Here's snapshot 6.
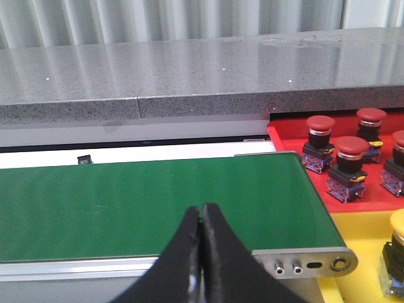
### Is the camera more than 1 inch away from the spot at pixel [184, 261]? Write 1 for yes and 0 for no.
1

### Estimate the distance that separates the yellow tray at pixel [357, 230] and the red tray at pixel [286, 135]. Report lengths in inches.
About 9.4 inches.

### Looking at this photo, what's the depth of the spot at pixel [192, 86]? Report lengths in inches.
It's 21.8 inches away.

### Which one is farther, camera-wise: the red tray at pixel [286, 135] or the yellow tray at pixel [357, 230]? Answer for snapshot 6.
Looks like the red tray.

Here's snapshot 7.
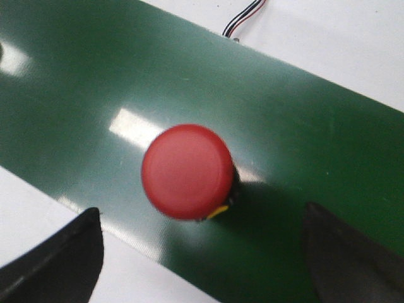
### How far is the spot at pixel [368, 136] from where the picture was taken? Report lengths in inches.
Looks like 7.4 inches.

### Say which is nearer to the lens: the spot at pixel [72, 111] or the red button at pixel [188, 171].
The red button at pixel [188, 171] is the nearer one.

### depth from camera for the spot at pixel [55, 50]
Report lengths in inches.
Estimated at 8.8 inches.

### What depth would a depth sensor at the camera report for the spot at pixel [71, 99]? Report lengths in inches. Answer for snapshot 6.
It's about 20.9 inches away.

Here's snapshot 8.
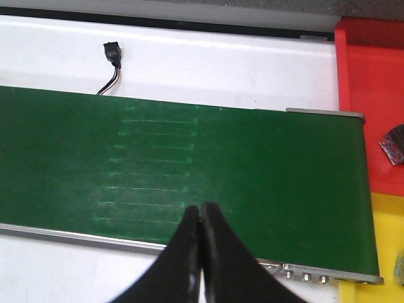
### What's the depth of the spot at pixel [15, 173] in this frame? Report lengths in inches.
It's roughly 12.0 inches from the lens.

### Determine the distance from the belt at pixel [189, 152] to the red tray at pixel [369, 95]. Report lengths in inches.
roughly 10.3 inches

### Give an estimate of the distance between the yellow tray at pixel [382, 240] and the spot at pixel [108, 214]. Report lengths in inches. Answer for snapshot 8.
I get 11.0 inches.

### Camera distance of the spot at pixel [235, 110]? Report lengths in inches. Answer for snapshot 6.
20.6 inches.

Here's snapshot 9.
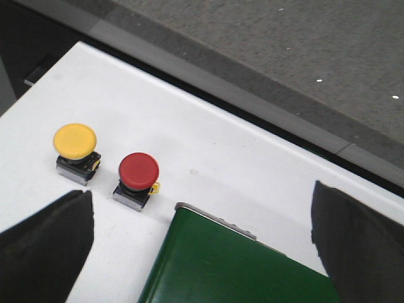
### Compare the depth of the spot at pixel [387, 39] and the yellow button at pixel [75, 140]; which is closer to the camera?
I'd say the yellow button at pixel [75, 140].

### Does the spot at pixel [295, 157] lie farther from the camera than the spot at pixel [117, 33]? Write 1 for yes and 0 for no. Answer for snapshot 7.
0

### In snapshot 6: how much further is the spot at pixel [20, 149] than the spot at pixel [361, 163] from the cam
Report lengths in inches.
8.4 inches more distance.

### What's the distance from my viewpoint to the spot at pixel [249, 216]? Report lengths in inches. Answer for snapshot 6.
That's 11.1 inches.

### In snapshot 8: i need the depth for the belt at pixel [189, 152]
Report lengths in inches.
12.1 inches from the camera.

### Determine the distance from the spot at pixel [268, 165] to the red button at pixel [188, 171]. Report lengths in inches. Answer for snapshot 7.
Approximately 3.4 inches.

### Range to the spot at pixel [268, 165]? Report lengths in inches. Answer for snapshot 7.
About 7.6 inches from the camera.

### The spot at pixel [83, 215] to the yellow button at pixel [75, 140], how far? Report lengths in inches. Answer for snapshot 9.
Around 8.5 inches.

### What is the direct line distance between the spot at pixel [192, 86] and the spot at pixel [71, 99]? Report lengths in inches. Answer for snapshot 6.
About 8.2 inches apart.

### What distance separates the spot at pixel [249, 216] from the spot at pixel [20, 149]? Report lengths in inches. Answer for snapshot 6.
About 19.3 inches.

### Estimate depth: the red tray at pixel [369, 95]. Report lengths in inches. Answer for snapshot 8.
Somewhere near 16.0 inches.

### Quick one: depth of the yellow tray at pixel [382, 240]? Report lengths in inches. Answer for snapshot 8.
About 12.8 inches.

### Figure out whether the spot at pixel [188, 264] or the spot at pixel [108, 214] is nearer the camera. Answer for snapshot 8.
The spot at pixel [188, 264] is closer.

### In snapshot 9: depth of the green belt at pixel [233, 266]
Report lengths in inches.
10.9 inches, roughly.

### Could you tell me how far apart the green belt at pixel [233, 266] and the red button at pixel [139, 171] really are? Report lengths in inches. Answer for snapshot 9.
Close to 4.8 inches.

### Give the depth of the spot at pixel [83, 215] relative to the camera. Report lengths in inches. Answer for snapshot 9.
3.8 inches from the camera.

